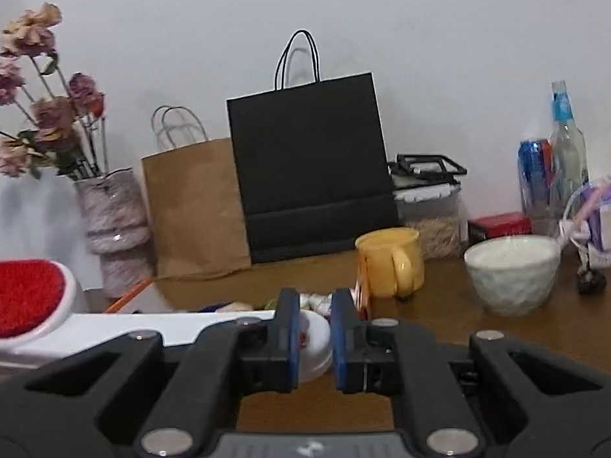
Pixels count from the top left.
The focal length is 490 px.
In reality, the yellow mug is 9.1 cm wide.
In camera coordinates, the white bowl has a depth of 49.5 cm.
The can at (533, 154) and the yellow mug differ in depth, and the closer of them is the yellow mug.
